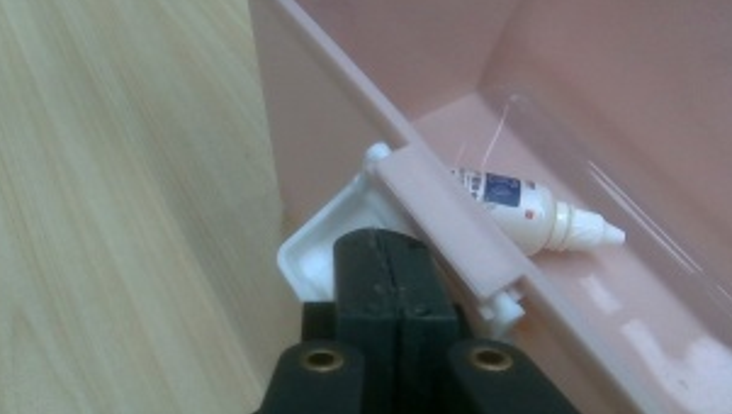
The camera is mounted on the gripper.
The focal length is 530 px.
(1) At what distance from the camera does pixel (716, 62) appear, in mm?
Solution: Looks like 204 millimeters.
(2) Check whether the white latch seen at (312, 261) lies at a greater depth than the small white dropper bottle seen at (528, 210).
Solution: no
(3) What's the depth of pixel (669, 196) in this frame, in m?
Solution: Pixel (669, 196) sits about 0.241 meters away.
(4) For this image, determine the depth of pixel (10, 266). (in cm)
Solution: Close to 21.7 centimeters.
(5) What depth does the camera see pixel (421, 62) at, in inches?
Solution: Roughly 9.5 inches from the viewpoint.
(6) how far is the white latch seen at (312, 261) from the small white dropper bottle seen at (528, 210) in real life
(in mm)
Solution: About 147 millimeters apart.
